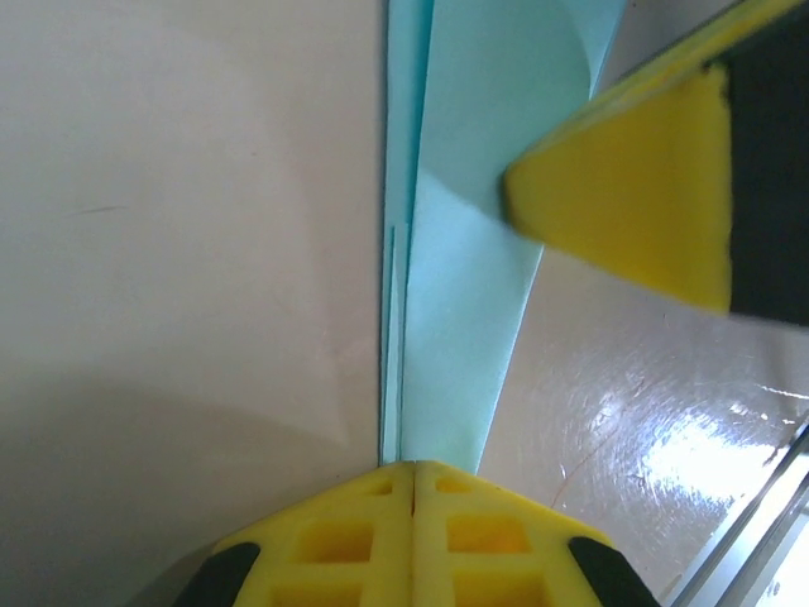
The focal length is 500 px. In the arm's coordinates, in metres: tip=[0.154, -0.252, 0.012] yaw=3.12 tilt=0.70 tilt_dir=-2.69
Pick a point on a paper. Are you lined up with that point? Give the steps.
Paper: pixel (512, 66)
Where the gripper would land if lowered vertically: (408, 484)
Offset right in the picture ≈ 0.024 m
Offset up in the picture ≈ 0.079 m
Picture right, in the arm's axes = (cos(yaw), sin(yaw)) = (cos(3.12), sin(3.12)) = (-1.000, 0.022)
Picture up, in the arm's axes = (-sin(yaw), cos(yaw)) = (-0.022, -1.000)
Move = offset right × picture right + offset up × picture up = 0.024 × (-1.000, 0.022) + 0.079 × (-0.022, -1.000) = (-0.026, -0.078) m
Target = tip + move = (0.154, -0.252) + (-0.026, -0.078) = (0.128, -0.330) m
Distance to move = √((-0.026)² + (-0.078)²) = 0.082 m
Lined up (within 0.02 m)? 0.082 ≥ 0.02, so no
